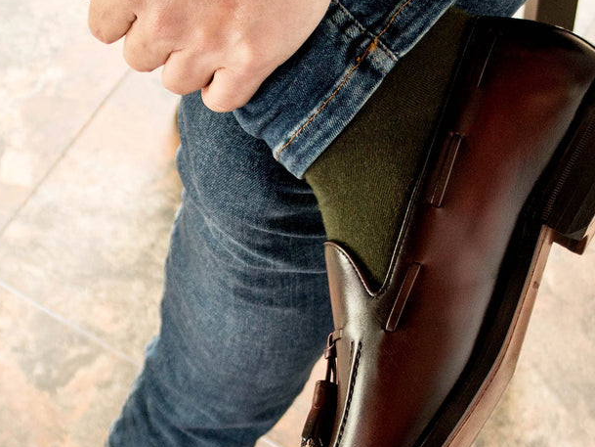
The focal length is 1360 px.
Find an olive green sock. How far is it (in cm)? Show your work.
Location: (385, 149)
Edge pixels: (345, 245), (450, 9)
Size in the image = √((450 - 345)² + (245 - 9)²) = 258 px
Actual size ≈ 11.3 cm
Distance from the camera = focal length × actual size / size in the image = 1360 × 11.3 / 258 = 59.6 cm
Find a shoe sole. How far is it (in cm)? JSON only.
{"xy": [507, 309], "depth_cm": 62.4}
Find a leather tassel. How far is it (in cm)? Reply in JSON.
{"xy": [322, 406], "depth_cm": 64.3}
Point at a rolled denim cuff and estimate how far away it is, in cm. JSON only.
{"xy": [351, 45], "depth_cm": 57.2}
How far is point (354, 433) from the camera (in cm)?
62.3
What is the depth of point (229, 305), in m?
0.684
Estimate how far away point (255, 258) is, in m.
0.651
